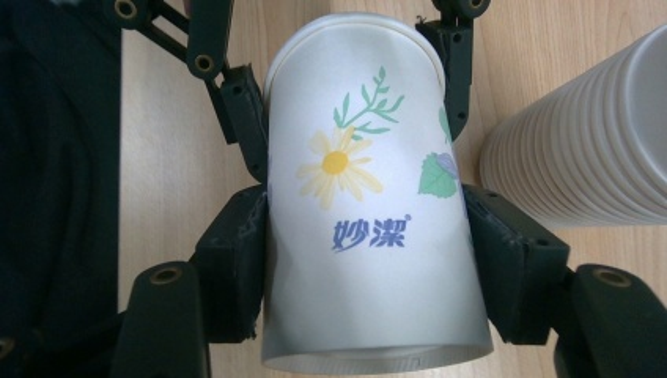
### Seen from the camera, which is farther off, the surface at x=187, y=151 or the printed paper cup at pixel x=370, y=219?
surface at x=187, y=151

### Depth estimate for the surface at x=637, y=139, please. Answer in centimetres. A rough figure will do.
11

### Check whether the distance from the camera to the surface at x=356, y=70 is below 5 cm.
No.

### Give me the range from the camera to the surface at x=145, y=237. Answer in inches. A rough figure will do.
8

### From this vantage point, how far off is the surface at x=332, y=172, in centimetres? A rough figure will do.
7

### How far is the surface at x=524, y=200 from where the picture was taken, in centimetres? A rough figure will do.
18

